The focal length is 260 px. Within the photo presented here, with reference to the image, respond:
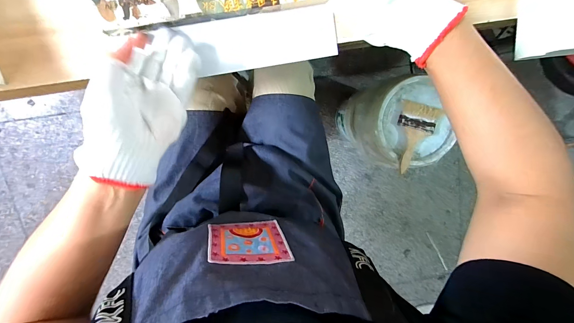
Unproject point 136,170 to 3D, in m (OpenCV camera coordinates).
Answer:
(-0.138, 0.008, 0.243)

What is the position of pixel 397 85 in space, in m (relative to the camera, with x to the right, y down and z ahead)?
(0.293, -0.203, 0.702)

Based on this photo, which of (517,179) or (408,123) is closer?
(517,179)

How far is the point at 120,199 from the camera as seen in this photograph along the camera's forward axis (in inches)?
9.75

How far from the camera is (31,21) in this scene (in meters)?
0.290

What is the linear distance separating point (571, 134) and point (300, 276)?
172.9 cm

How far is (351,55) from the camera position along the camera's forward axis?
43.78 inches

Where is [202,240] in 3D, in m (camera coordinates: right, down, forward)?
(-0.086, 0.080, 0.270)

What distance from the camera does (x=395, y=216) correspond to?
50.30 inches

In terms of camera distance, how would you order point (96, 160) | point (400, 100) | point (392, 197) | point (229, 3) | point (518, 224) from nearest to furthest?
point (96, 160), point (518, 224), point (229, 3), point (400, 100), point (392, 197)

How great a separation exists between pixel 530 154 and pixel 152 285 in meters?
0.356

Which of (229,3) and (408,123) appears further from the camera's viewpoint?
(408,123)

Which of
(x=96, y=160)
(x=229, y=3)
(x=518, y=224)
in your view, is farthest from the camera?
(x=229, y=3)

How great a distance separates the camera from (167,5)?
29.0 cm

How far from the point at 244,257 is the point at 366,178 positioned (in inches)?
41.24

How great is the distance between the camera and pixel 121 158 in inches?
9.12

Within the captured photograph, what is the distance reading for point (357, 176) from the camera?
1.225 metres

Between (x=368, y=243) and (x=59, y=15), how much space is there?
1.336 meters

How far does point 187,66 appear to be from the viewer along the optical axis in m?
0.285

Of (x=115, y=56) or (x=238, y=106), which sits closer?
(x=115, y=56)

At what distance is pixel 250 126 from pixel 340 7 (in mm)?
270

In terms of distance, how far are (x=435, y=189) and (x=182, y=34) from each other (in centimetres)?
126.8

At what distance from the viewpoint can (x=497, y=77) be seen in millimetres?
246
